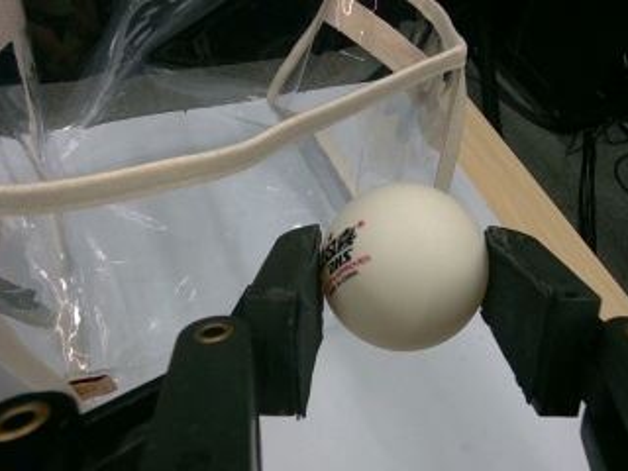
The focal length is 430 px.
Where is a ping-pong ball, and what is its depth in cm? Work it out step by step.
Position in the image: (405, 250)
Endpoints: (322, 267), (487, 267)
Size in the image = 487 - 322 = 165 px
True size ≈ 3.4 cm
Depth = focal length * true size / size in the image = 430 * 3.4 / 165 = 8.9 cm
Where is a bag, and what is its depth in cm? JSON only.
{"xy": [142, 171], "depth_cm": 12.2}
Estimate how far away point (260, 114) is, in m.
0.429
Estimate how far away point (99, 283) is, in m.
0.317
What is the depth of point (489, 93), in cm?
143.3
